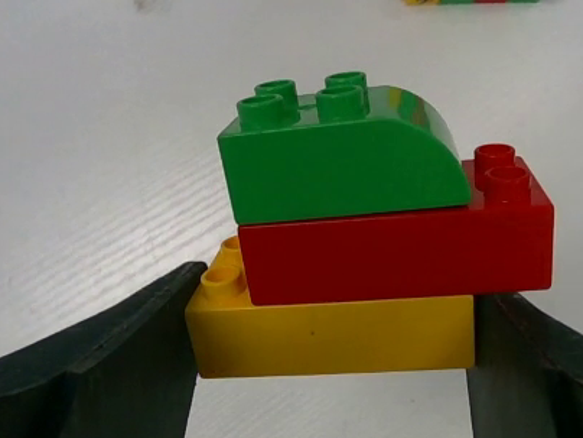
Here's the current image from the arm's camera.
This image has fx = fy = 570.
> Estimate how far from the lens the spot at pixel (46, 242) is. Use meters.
Approximately 0.314 m.
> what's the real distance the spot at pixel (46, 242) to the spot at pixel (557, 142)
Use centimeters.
Approximately 28.3 cm.
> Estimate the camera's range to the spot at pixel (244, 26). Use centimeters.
Approximately 32.3 cm.
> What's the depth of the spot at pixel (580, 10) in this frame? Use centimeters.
Approximately 30.9 cm.
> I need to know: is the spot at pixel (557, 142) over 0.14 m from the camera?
Yes.
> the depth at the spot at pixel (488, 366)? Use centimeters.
Approximately 10.8 cm.
